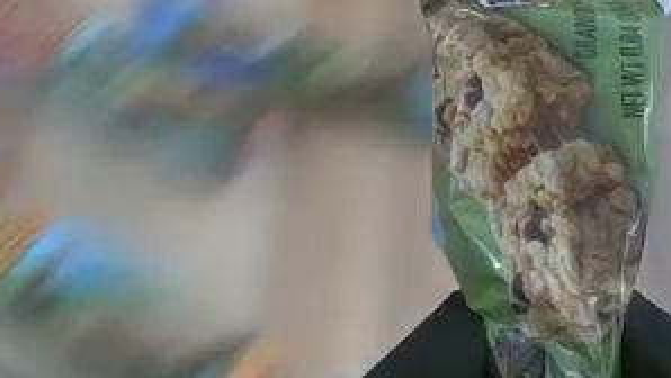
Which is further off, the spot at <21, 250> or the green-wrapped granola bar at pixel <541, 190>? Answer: The spot at <21, 250>
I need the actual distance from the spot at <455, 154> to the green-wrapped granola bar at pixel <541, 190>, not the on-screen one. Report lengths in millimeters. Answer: Around 14mm
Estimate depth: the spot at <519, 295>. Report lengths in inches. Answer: Around 3.5in
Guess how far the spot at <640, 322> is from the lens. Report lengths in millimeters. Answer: Around 86mm
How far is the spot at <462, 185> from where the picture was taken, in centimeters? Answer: Around 9.7cm
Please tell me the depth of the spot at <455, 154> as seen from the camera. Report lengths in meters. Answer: Around 0.100m
